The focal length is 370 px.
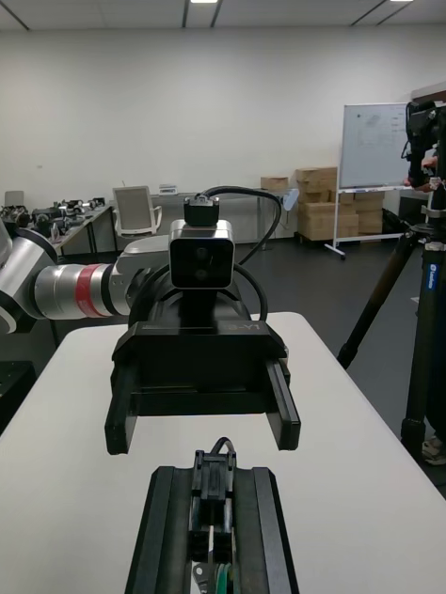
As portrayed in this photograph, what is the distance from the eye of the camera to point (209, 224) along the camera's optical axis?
237 mm

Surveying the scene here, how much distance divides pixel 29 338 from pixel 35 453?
2369mm

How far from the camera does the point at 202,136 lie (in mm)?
4667

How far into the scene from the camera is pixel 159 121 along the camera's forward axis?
456.4cm

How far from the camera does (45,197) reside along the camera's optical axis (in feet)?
15.429

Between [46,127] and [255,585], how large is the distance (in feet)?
17.429

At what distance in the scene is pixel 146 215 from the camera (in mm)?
4140

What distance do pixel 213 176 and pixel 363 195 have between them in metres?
1.944

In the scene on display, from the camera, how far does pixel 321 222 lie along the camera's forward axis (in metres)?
4.813

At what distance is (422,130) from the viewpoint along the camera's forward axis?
0.867 meters

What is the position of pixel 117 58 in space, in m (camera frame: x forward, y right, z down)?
(4.308, -1.245, -2.811)

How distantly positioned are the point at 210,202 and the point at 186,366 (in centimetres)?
11.1

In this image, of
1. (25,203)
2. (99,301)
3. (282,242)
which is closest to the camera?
(99,301)

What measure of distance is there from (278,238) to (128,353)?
5.441m

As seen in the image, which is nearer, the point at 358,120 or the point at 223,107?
the point at 358,120

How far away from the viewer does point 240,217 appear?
5064mm

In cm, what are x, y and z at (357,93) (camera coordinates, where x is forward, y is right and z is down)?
(471.9, 171.3, -260.5)

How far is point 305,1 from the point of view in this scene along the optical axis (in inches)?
152.97

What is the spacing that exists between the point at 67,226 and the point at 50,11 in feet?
8.440

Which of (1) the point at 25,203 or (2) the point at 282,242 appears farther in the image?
(2) the point at 282,242

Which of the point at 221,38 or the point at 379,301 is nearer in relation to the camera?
the point at 379,301

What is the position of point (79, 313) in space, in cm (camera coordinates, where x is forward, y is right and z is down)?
(45.3, -17.7, 2.0)

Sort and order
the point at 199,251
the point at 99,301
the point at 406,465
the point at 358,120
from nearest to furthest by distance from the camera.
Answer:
the point at 199,251 < the point at 99,301 < the point at 406,465 < the point at 358,120
